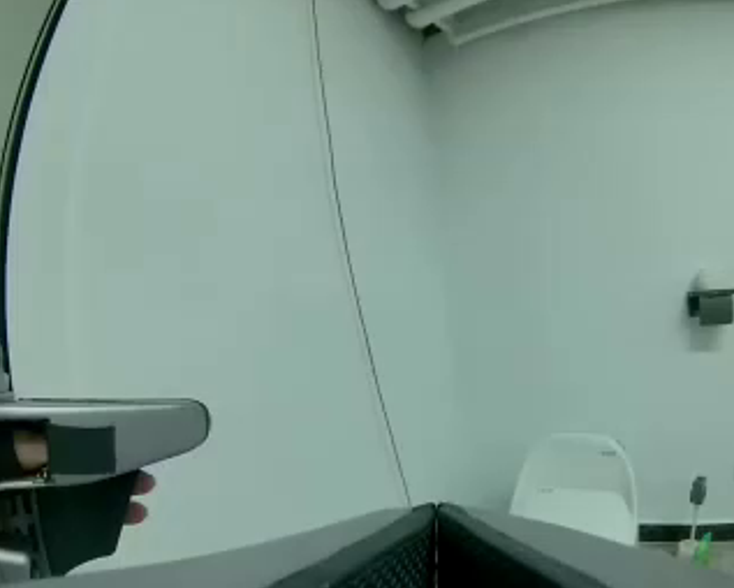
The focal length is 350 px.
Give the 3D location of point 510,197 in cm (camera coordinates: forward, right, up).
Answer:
(148.0, 63.3, 45.1)

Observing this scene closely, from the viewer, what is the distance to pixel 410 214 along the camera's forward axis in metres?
1.423

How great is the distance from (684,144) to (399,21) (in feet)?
4.827

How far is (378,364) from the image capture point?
109.4 centimetres

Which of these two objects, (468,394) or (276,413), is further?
(468,394)

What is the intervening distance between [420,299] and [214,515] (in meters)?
1.020

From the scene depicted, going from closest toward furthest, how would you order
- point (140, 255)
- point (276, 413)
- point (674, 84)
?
point (140, 255)
point (276, 413)
point (674, 84)

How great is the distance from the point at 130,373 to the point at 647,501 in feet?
5.984

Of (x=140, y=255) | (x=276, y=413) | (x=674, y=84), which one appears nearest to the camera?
(x=140, y=255)

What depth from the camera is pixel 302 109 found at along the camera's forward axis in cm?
98.3

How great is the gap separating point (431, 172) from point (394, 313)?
0.824 m

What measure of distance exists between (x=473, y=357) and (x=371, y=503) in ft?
2.812

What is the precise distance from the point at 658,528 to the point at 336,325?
1.635 meters

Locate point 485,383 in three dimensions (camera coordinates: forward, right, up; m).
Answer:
(1.516, 0.543, -0.413)

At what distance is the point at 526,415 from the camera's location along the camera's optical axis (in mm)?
1391

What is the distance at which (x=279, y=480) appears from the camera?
2.395 feet

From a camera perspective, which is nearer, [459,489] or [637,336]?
[637,336]

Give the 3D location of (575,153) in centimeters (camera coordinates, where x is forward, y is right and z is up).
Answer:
(131.0, 87.2, 63.9)

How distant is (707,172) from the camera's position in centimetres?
97.4

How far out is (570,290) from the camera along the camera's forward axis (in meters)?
1.309

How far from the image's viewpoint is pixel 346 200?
1.090 metres

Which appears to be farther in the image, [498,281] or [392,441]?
[498,281]

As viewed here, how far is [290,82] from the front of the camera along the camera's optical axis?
954mm
